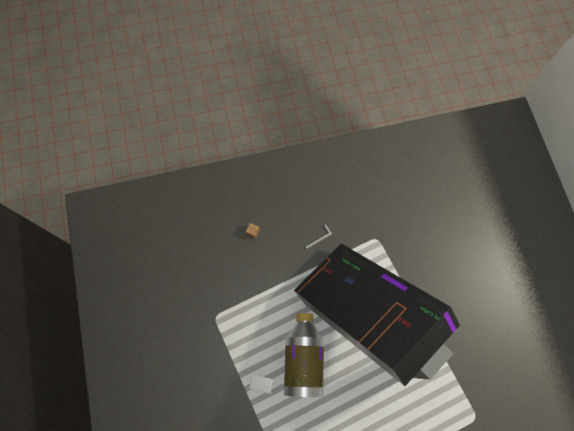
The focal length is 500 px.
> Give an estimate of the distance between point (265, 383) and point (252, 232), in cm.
Approximately 27.2 centimeters
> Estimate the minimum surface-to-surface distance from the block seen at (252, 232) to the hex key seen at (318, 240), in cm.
Approximately 9.3 centimeters
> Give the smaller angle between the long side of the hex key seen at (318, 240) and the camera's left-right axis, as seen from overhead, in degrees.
Approximately 31 degrees
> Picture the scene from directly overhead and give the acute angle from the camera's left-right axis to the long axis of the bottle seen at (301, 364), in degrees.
Approximately 88 degrees
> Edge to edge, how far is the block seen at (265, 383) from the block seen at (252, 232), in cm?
Approximately 24.7 centimeters
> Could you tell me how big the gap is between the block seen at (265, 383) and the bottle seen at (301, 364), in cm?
Approximately 1.9 centimeters
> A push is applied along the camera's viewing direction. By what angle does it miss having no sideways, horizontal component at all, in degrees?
Approximately 17 degrees
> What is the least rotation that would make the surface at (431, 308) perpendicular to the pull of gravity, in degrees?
Approximately 42 degrees
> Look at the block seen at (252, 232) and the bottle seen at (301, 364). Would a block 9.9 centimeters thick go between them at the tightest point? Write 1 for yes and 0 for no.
1
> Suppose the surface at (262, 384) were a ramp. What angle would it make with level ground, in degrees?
Approximately 0 degrees
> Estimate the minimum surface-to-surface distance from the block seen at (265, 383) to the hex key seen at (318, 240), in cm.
Approximately 24.2 centimeters
